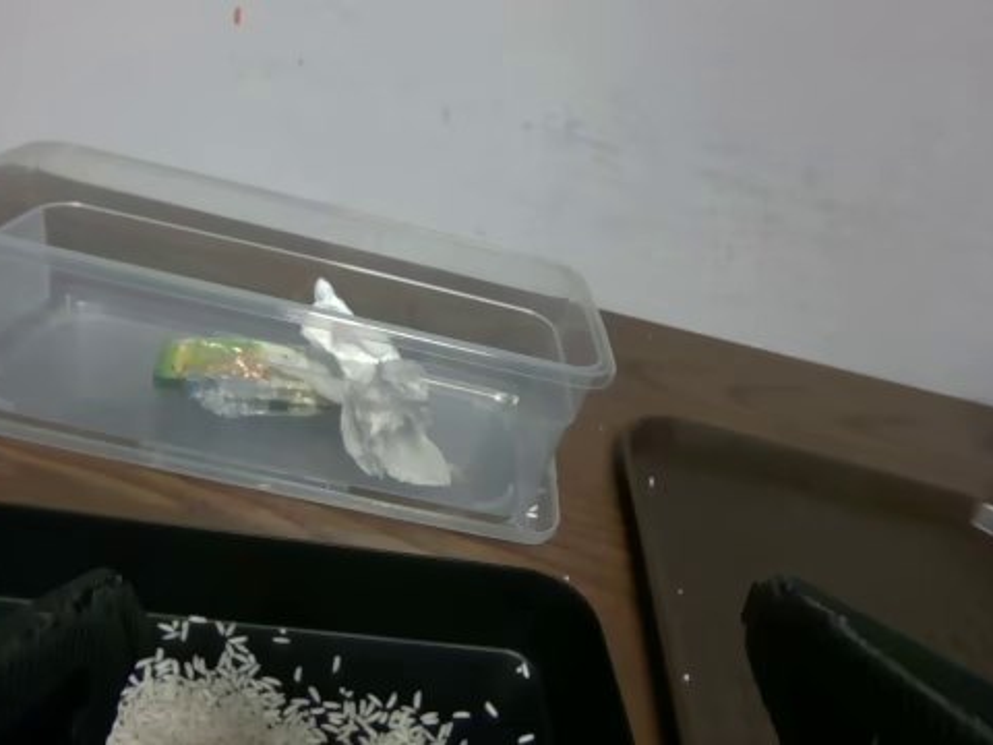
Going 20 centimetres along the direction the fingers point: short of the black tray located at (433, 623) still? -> nope
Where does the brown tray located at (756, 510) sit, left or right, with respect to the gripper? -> I'd say right.
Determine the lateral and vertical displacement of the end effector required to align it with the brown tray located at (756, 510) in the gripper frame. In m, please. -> You'd move 0.194 metres right and 0.186 metres down.
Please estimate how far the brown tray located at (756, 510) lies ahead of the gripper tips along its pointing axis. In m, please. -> 0.264 metres more.
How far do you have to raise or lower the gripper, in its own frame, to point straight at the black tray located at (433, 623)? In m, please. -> It's 0.142 metres down in the gripper's frame.
